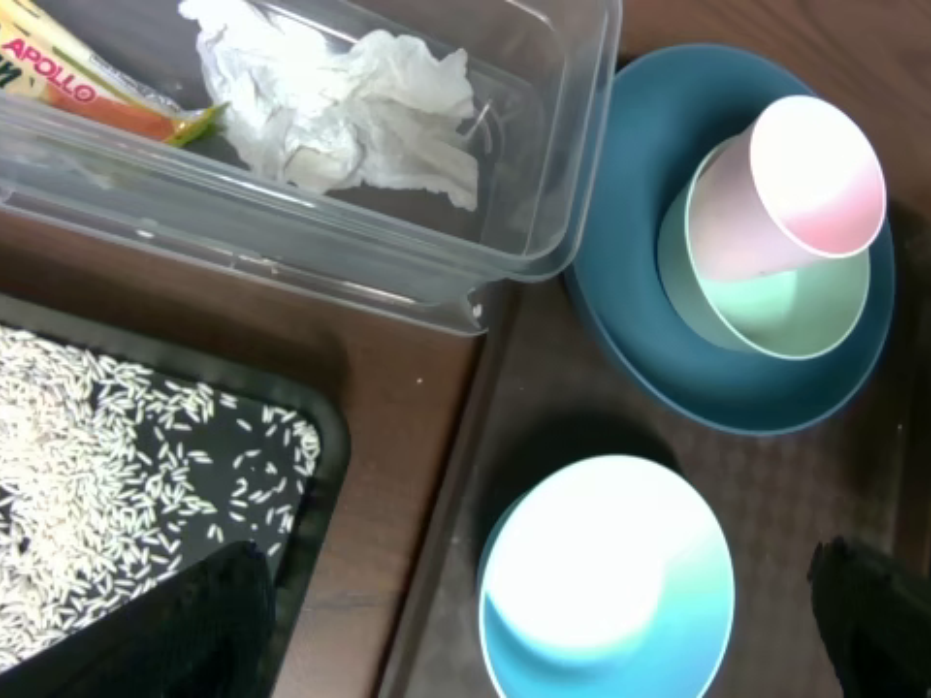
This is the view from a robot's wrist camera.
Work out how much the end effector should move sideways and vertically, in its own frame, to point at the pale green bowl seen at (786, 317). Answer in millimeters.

right by 137 millimeters / down by 64 millimeters

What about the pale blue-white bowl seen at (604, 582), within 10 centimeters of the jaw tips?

nope

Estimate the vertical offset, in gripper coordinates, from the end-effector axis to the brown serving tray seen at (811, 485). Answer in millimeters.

down by 162 millimeters

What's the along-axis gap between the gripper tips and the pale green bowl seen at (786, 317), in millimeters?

roughly 249 millimeters

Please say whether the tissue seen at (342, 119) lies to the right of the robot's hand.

nope

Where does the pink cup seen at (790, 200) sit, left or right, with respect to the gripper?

right

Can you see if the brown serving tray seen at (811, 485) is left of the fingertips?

nope

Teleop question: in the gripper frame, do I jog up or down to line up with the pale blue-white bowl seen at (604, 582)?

down

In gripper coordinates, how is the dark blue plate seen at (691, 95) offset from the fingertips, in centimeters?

right by 8.3 centimeters / up by 4.6 centimeters / forward by 29.7 centimeters

